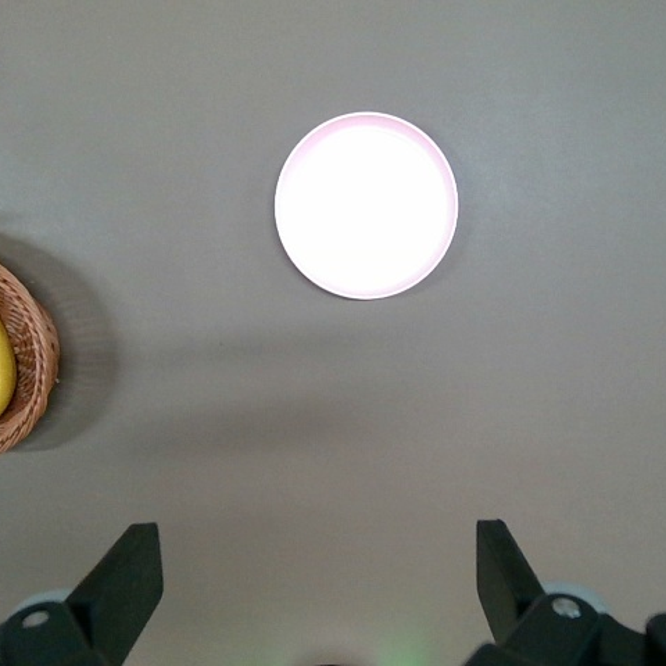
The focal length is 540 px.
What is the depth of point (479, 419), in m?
0.634
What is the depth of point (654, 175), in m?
0.588
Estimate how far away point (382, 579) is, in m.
0.667
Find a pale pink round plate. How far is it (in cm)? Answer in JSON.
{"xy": [368, 207], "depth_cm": 59.0}
